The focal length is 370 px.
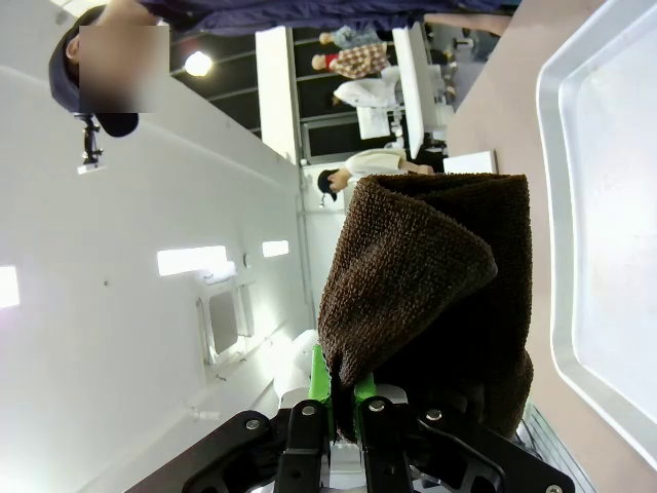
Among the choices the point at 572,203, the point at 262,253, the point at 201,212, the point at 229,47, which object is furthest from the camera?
the point at 229,47

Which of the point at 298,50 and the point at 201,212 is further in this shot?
the point at 298,50

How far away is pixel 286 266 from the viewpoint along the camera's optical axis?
5076mm

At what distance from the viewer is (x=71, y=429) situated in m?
1.486

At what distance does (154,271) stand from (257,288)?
1.682 metres

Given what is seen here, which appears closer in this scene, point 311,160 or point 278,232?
point 278,232

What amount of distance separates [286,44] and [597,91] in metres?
6.603

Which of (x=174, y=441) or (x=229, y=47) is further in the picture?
(x=229, y=47)

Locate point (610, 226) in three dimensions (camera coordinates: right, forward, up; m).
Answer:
(0.276, 0.292, 0.026)

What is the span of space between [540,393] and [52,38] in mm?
2606

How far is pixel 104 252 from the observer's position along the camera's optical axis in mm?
1976

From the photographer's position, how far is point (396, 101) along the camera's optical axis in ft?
15.772

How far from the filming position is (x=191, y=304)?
9.257ft

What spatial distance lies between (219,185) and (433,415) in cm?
367.2

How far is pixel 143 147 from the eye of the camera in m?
2.401

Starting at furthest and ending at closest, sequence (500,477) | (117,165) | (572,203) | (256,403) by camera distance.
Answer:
(256,403) → (117,165) → (572,203) → (500,477)

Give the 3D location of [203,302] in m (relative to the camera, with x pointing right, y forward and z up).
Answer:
(-1.033, 2.988, -0.408)

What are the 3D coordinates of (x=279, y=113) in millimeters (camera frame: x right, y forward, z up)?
(-800, 5892, 2316)

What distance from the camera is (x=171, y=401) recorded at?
2372 millimetres

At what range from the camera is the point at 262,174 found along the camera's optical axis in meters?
4.627

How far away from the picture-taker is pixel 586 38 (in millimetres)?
242

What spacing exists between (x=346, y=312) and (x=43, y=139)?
7.066 ft

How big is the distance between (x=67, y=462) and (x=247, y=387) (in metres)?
2.216
